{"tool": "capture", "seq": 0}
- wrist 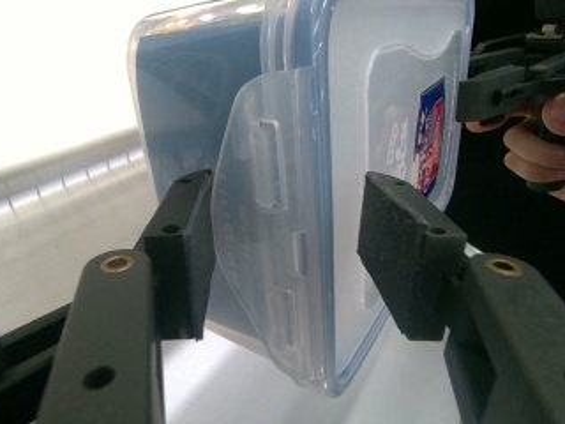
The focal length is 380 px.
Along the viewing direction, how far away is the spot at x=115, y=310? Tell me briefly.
I'd say 6.2cm.
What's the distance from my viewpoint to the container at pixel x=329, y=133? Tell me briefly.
I'd say 10.9cm.
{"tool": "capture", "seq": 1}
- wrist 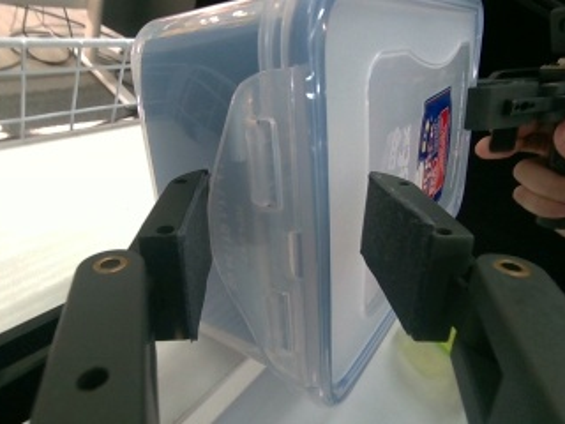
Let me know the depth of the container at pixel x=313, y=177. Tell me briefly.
Somewhere near 11.1cm.
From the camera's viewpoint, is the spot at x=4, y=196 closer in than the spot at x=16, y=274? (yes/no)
No.
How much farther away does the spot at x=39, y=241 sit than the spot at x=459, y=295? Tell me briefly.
28.4cm farther.
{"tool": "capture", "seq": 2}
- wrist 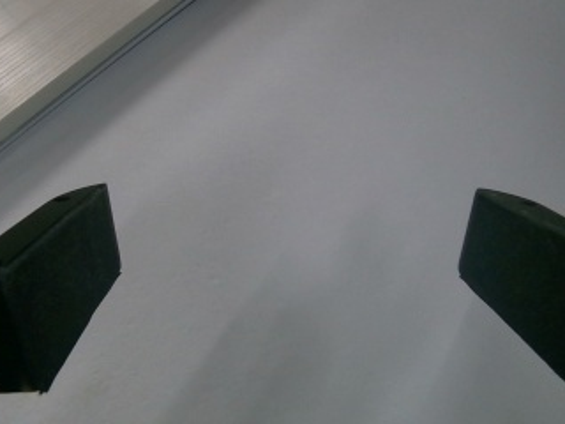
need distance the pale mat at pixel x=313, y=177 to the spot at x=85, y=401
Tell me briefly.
~12.7cm
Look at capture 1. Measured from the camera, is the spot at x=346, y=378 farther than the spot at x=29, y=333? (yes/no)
Yes.
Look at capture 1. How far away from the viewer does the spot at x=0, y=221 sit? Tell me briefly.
Roughly 36.0cm from the viewpoint.
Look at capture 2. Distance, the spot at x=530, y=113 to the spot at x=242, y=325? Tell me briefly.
I'd say 16.7cm.
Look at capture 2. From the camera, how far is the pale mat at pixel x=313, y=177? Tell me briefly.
The depth is 17.7cm.
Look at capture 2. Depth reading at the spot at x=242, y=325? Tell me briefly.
The camera is 14.4cm from the spot at x=242, y=325.
